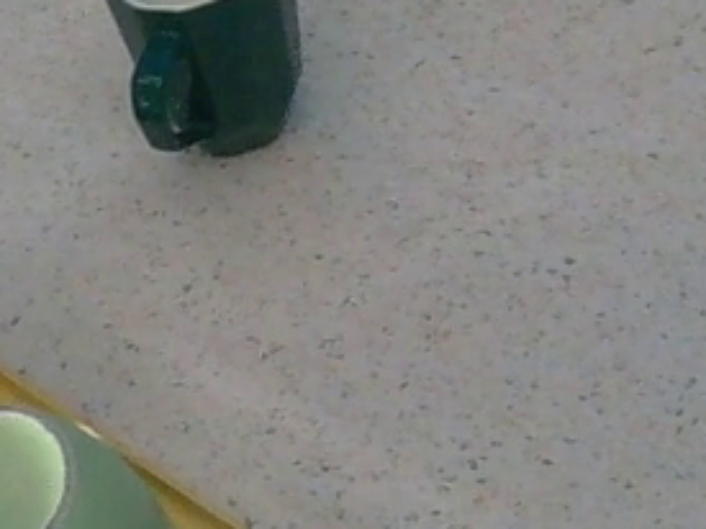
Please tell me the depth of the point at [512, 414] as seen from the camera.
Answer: 42.3 centimeters.
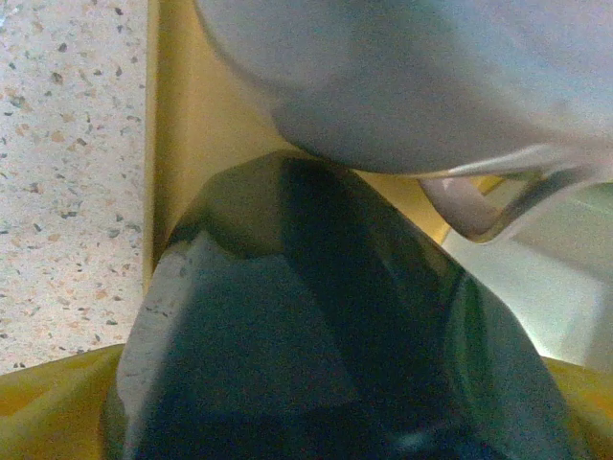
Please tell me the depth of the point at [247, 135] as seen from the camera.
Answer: 12.3 centimeters.
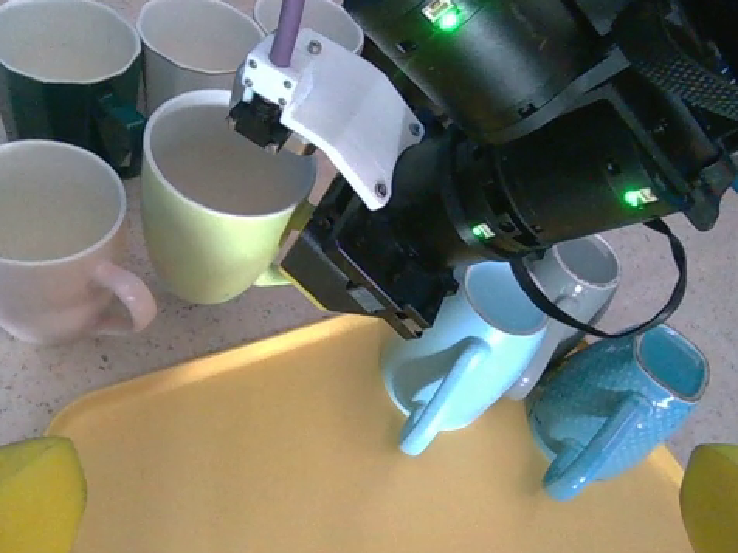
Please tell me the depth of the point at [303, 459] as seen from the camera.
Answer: 36.2 centimeters.
